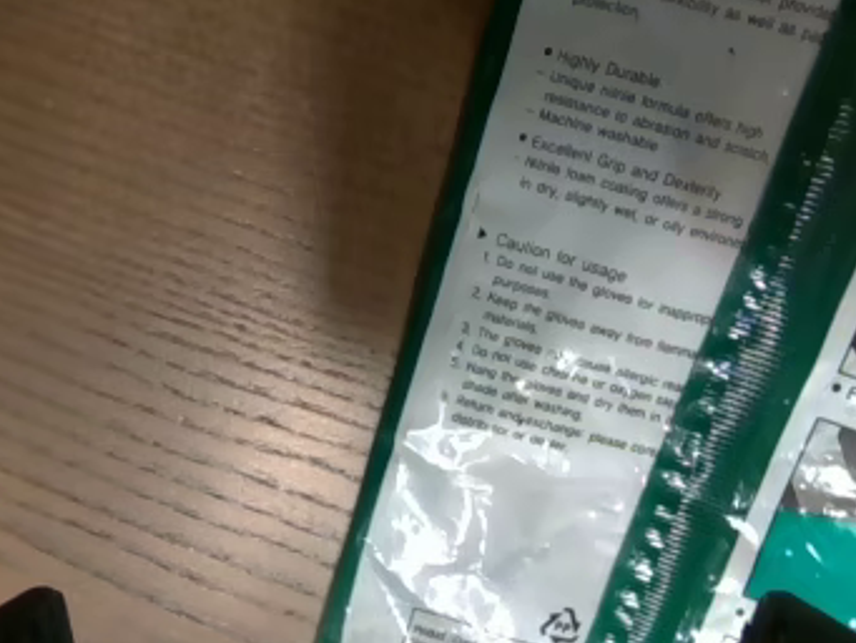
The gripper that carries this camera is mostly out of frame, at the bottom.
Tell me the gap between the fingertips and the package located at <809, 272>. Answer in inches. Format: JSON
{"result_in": 3.9}
